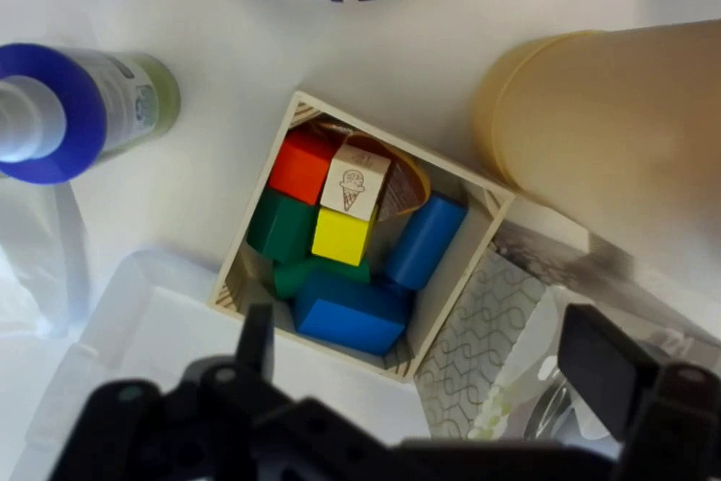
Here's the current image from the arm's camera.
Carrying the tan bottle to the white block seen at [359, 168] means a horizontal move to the left in the frame.
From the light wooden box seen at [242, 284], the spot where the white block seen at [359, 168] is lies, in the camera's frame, 7 cm to the right, 6 cm up and 4 cm back.
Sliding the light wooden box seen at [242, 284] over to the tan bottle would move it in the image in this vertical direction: up.
